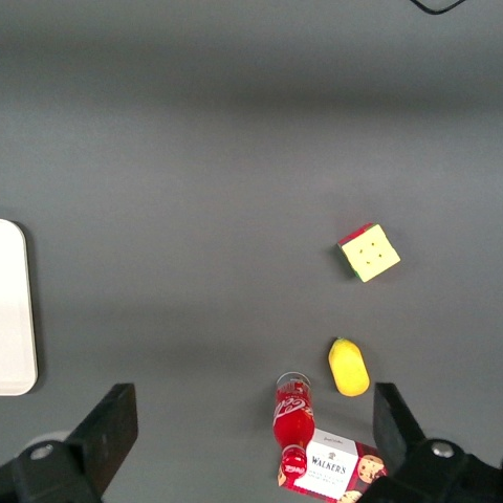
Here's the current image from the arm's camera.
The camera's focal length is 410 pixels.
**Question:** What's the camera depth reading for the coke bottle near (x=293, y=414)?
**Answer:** 0.492 m

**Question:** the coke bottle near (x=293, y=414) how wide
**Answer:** 0.049 m

